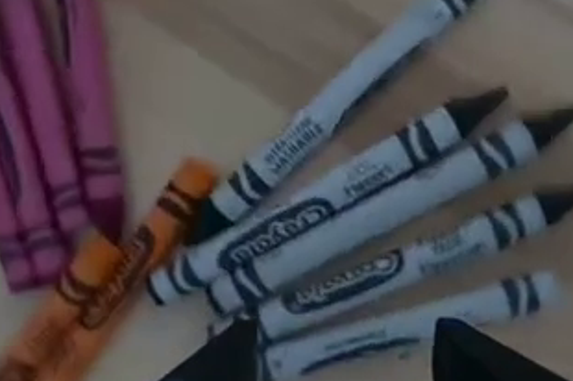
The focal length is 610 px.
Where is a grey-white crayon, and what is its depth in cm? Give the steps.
Position in the image: (437, 132)
Edges: (151, 291), (507, 95)
Apparent span = √((507 - 151)² + (291 - 95)²) = 406 px
True span ≈ 9.3 cm
Distance from the camera = focal length × true span / apparent span = 610 × 9.3 / 406 = 14.0 cm
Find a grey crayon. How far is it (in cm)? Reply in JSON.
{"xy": [505, 148], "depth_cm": 13.1}
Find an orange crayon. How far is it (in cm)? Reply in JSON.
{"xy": [152, 243], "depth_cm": 14.3}
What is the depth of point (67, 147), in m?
0.147
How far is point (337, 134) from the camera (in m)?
0.142
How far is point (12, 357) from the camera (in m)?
0.148
